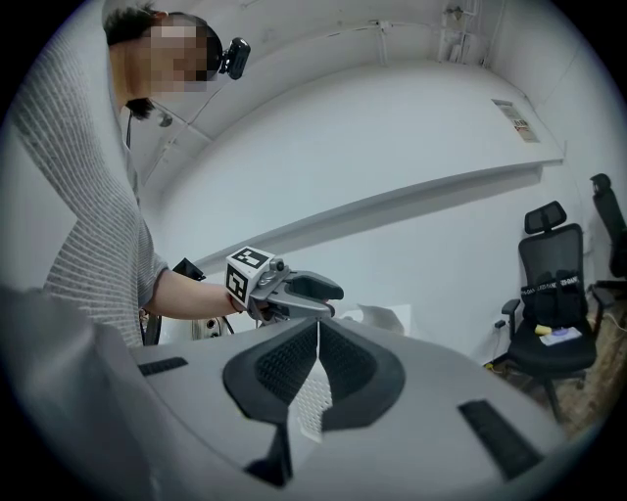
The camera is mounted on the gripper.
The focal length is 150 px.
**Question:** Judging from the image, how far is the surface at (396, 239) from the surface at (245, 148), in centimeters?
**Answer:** 165.4 centimeters.

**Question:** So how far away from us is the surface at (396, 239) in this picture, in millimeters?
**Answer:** 873 millimeters.

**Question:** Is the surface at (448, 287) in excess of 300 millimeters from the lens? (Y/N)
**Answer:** Y.

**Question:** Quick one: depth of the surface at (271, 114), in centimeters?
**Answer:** 126.0 centimeters.

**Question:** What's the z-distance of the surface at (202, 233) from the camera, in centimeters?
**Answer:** 139.6 centimeters.

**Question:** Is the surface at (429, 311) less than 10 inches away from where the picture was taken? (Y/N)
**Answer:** N.

